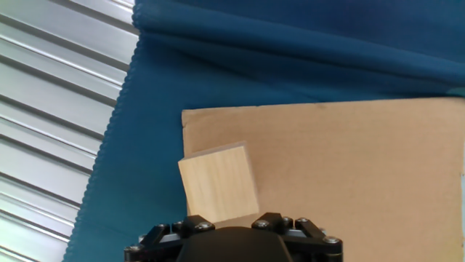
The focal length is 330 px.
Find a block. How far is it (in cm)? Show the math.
Pixel: (219, 182)
Endpoints: (210, 149), (226, 219)
Apparent size = √((226 - 210)² + (219 - 149)²) = 72 px
Physical size ≈ 6.2 cm
Distance = focal length × physical size / apparent size = 330 × 6.2 / 72 = 28.4 cm
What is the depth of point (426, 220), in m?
0.341
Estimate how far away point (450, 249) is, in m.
0.343
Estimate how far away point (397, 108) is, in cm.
33.3
